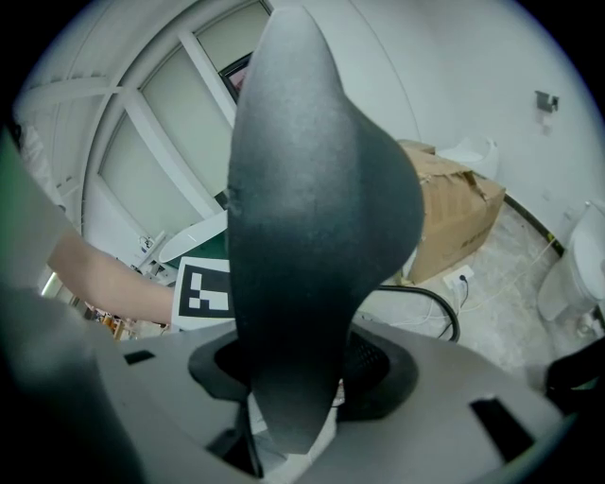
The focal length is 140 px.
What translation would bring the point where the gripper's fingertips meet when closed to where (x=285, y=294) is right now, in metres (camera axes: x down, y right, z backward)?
(-0.032, 0.000, 0.052)

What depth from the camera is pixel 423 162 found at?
1.401 feet

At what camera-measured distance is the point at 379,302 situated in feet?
2.495

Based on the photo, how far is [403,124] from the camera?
3.304 feet

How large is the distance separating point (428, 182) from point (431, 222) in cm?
15.8

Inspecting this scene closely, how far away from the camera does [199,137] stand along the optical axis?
1.147 m

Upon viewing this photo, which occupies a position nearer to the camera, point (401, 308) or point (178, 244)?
point (401, 308)

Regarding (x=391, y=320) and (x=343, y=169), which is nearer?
(x=343, y=169)

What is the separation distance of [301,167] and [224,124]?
5.878ft

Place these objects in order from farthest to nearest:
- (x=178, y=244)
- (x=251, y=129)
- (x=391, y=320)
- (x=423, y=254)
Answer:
(x=178, y=244) → (x=391, y=320) → (x=423, y=254) → (x=251, y=129)

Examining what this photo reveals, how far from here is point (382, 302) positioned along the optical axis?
0.756 m

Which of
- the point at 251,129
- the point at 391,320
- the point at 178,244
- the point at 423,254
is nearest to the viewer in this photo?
the point at 251,129

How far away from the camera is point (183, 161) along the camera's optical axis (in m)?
1.253

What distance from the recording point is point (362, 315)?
1.560 ft

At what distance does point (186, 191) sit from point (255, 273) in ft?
6.511

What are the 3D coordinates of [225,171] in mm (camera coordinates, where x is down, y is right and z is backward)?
(-829, -911, -1441)

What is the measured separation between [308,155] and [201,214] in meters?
2.024

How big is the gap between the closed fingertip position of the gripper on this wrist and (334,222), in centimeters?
8.3

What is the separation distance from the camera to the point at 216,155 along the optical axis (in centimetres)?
130.7

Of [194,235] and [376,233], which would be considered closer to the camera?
[376,233]

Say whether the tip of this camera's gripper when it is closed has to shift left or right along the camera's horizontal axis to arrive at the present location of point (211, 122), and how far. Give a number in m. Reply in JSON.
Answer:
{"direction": "left", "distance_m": 0.959}

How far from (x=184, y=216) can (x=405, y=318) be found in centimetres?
260.0

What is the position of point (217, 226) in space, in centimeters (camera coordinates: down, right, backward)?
(-16.9, -88.9, -134.4)

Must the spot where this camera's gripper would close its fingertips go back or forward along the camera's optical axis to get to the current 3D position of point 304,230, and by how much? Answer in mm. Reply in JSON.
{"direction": "back", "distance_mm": 54}

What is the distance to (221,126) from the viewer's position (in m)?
1.115

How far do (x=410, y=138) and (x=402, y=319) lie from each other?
169.2 cm

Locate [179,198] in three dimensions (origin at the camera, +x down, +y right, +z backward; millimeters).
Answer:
(-587, -1634, -1476)
